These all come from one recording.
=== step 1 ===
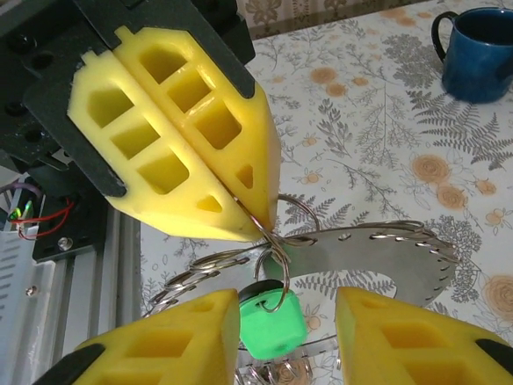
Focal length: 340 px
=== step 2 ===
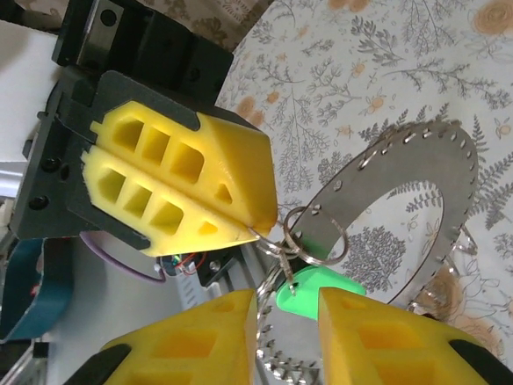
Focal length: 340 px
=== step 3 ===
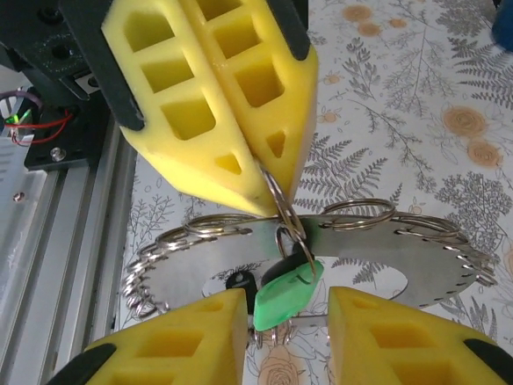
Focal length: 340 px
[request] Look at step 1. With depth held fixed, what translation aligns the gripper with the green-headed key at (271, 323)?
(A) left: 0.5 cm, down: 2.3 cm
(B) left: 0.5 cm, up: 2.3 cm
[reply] A
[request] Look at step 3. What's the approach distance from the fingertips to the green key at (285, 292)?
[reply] 1.0 cm.
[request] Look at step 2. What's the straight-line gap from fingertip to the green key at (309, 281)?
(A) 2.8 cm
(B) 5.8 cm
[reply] A
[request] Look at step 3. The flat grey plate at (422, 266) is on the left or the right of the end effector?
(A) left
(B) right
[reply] B
